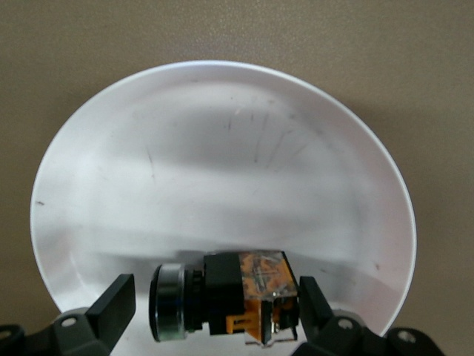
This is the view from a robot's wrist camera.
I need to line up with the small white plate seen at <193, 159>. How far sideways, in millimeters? Left 12 millimeters.
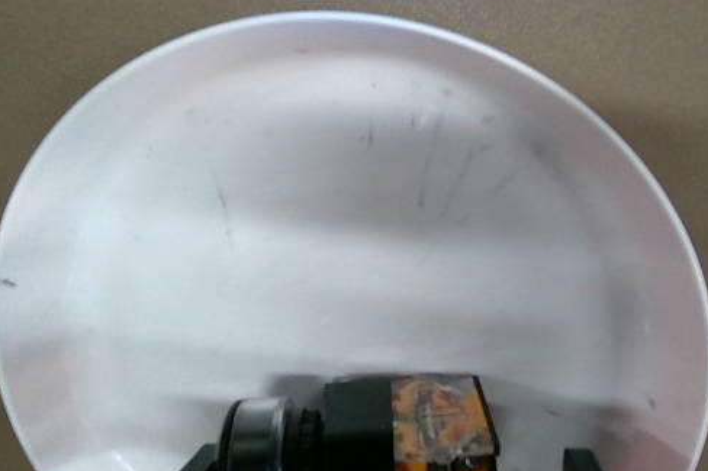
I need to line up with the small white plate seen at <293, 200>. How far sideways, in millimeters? Left 27 millimeters.
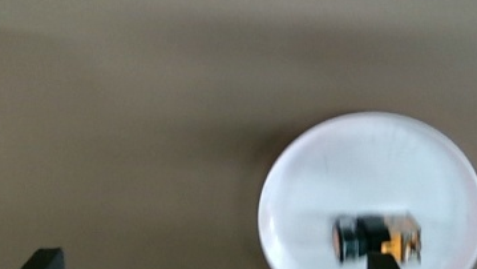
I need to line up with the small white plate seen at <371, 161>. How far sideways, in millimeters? Right 112 millimeters.
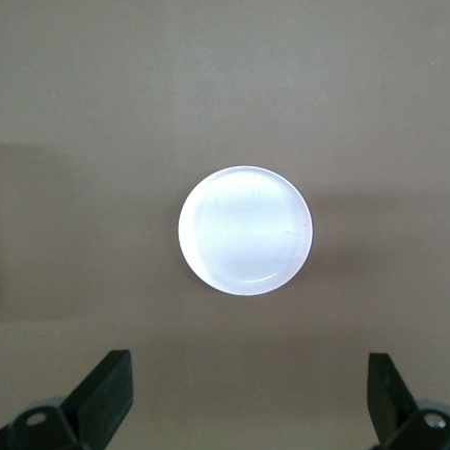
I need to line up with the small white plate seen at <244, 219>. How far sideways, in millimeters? Left 37 millimeters.
